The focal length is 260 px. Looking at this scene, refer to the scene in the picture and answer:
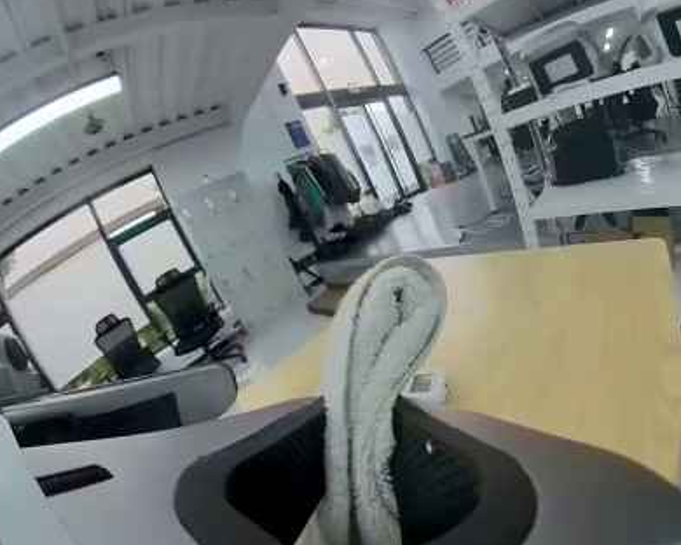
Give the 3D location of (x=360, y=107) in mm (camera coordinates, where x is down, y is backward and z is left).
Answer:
(-3318, -4770, -364)

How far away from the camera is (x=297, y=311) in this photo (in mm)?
3064

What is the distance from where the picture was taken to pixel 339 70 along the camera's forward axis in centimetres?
453.3

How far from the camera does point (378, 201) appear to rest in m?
4.59

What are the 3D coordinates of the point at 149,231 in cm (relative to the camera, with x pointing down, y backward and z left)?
(-52.0, -301.3, 247.2)

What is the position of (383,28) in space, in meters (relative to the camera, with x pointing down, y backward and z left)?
(-5.824, -4.886, -0.916)

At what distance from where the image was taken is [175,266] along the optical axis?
318.4 centimetres

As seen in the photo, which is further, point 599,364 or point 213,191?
point 213,191

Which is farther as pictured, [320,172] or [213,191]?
[320,172]

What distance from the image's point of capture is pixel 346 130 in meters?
4.58

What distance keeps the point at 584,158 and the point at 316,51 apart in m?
5.44

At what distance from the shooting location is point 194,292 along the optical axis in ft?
8.46

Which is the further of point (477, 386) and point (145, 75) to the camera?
point (145, 75)

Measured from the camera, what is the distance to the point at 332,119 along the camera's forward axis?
14.569 feet

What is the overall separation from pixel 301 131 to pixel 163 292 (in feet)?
9.93

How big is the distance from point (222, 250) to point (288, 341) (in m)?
1.29

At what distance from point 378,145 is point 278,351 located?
439.8 cm

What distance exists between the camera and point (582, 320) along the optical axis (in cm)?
24.8

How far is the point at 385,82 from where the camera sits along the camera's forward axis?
16.756ft

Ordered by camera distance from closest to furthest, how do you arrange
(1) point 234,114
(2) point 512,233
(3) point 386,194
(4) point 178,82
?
1. (2) point 512,233
2. (4) point 178,82
3. (1) point 234,114
4. (3) point 386,194

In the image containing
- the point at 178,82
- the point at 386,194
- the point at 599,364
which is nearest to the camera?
the point at 599,364

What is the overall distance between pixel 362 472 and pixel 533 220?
3.540 feet

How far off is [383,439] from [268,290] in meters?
3.18
